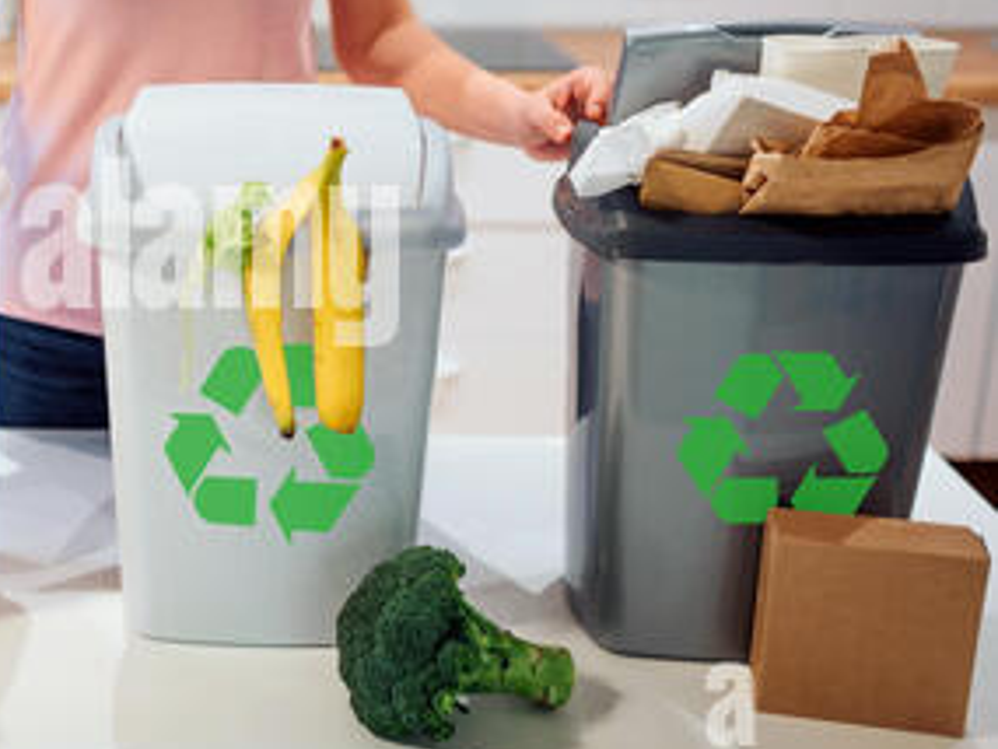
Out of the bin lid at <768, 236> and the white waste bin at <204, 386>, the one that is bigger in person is the white waste bin.
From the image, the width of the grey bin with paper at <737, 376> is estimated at 0.2 m.
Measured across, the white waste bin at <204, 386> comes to 0.2 m.
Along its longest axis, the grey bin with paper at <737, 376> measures 0.4 m.
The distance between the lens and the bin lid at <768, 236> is 1.4 m.
